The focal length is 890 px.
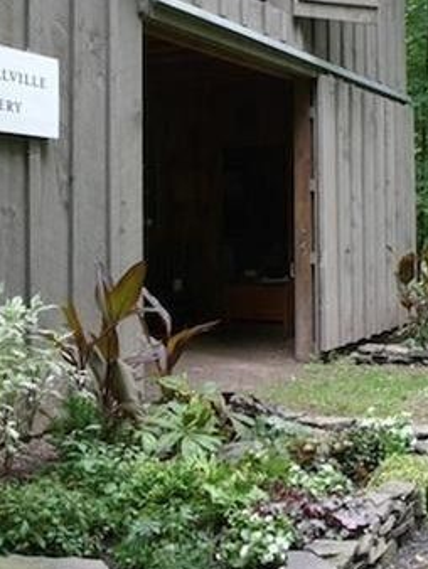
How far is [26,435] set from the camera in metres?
3.71

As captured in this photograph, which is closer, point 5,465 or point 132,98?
point 5,465

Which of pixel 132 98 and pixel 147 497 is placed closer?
pixel 147 497

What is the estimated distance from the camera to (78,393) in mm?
3801

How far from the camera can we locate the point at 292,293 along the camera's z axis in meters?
9.61

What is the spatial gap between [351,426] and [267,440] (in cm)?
53

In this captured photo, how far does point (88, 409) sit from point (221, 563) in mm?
1197

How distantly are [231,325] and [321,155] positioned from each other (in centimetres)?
306

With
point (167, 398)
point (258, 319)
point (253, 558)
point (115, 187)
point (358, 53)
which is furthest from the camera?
point (258, 319)

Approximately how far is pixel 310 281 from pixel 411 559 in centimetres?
434

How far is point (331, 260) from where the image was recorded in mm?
7460

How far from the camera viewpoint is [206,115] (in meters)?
10.1

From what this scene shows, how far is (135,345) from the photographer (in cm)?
518

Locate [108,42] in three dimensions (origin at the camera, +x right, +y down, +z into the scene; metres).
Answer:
(-0.58, -1.33, 4.86)

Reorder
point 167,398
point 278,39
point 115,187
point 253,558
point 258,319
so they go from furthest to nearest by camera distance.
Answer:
point 258,319 > point 278,39 > point 115,187 > point 167,398 > point 253,558

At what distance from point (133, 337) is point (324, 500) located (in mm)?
2221

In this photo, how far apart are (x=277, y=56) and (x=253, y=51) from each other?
1.10 feet

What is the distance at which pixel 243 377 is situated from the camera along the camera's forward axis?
22.1ft

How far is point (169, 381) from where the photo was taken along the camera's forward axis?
4.04m

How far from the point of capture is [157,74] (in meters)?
9.94

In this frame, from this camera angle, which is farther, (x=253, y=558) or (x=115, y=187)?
(x=115, y=187)

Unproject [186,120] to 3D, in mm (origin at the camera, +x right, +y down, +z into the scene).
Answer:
(-321, -1897, 10183)

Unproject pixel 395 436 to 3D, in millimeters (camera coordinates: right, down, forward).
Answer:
(811, 681, 3977)
